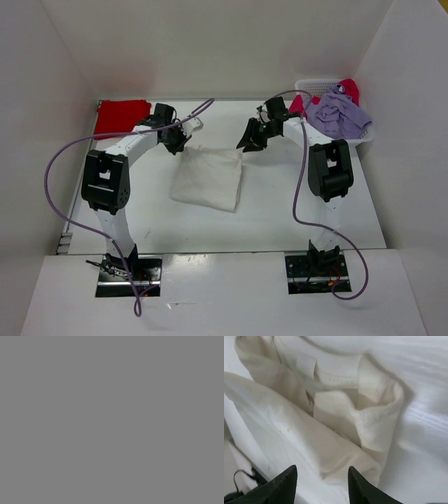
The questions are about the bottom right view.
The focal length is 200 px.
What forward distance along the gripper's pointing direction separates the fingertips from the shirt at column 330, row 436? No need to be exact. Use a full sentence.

Along the tool axis, the shirt at column 330, row 436 sits beyond the tool tip by 6 cm.

